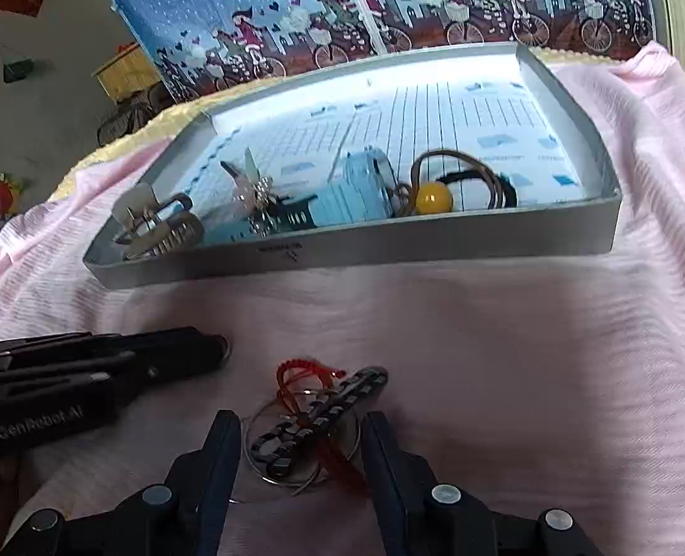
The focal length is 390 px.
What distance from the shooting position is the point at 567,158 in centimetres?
20.6

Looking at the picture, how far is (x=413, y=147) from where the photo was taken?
0.256 meters

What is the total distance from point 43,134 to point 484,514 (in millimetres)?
2516

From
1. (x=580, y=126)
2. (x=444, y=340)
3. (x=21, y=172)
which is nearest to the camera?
(x=444, y=340)

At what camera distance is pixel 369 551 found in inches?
3.60

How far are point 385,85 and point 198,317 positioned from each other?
0.284m

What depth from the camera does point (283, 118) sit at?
14.48 inches

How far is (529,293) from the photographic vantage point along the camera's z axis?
14.6 cm

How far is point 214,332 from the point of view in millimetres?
190

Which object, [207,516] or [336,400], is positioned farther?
[336,400]

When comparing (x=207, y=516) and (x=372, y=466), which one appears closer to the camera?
(x=207, y=516)

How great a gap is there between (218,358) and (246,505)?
8.0 cm

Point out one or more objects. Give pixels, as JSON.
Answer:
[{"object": "yellow-bead tie", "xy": [434, 198]}, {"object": "black bead bracelet", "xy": [319, 420]}]

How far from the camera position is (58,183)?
5.813ft

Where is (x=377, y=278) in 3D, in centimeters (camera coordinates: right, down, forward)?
(1.6, 0.0, 18.0)

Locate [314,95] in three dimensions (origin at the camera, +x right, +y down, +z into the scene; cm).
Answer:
(-2.4, -18.9, 36.7)

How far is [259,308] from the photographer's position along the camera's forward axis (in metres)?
0.192

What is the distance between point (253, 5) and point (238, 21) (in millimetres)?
74
